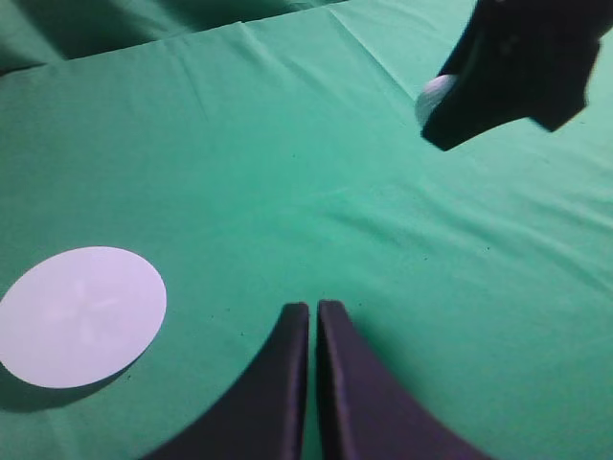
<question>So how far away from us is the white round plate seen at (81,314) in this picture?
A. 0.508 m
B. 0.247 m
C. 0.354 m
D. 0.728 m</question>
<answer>C. 0.354 m</answer>
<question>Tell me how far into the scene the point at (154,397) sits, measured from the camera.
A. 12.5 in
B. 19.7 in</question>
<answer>A. 12.5 in</answer>
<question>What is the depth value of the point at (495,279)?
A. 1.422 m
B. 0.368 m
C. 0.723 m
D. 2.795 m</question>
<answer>B. 0.368 m</answer>
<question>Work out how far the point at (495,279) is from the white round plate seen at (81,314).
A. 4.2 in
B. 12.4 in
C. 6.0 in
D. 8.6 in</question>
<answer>B. 12.4 in</answer>
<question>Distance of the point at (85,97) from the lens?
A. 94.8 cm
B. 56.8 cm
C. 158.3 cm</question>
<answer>B. 56.8 cm</answer>
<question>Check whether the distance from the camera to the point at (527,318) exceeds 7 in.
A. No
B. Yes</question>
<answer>B. Yes</answer>
